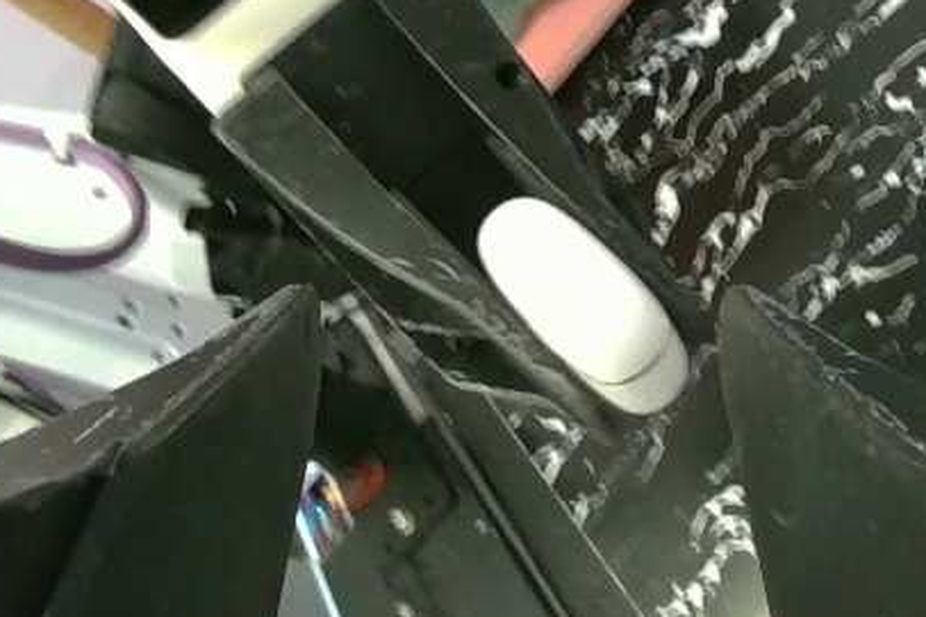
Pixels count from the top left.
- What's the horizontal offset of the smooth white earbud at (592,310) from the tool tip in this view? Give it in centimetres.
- About 1.6cm to the right, I think.
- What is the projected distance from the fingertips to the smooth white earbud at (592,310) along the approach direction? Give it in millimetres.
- Roughly 16mm.
